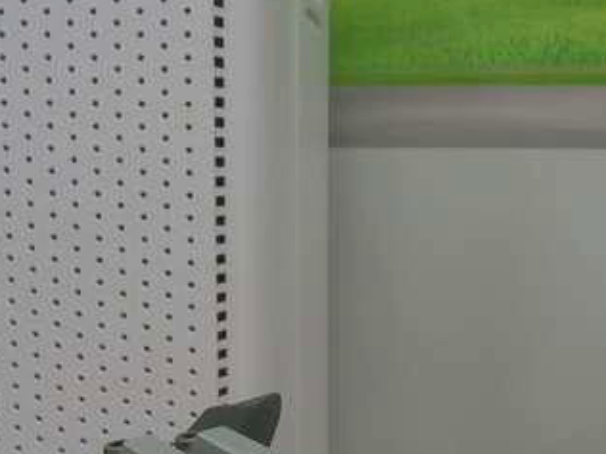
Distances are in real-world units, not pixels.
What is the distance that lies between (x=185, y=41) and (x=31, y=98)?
120mm

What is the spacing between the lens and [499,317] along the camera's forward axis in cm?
103.7

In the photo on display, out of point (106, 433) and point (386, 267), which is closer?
point (106, 433)

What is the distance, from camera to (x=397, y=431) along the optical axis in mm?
1090

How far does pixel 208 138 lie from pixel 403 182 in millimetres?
547

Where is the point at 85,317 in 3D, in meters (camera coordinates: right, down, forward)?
(-0.155, 0.066, 0.578)

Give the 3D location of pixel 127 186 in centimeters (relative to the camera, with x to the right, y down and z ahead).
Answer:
(-12.1, -2.8, 56.1)

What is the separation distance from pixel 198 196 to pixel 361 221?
545 millimetres

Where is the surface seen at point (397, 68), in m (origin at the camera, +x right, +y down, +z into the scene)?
(0.133, -0.219, 1.038)

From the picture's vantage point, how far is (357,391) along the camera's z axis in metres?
1.10

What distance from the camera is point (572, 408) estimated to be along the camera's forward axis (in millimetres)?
1023

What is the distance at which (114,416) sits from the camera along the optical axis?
0.58 m

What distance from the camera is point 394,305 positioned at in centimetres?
107.3

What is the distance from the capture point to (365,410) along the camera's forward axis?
1.10m

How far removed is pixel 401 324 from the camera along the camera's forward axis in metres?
1.07

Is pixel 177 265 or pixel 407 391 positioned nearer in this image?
pixel 177 265

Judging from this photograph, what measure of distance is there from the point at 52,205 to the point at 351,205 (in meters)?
0.56

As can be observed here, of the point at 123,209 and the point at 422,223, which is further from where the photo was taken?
the point at 422,223

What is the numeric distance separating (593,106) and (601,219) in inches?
6.11

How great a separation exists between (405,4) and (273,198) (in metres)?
0.55

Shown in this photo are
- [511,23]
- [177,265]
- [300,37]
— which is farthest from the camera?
[511,23]

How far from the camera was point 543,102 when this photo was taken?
994 millimetres

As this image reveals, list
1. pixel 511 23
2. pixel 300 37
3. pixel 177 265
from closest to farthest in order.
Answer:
1. pixel 177 265
2. pixel 300 37
3. pixel 511 23
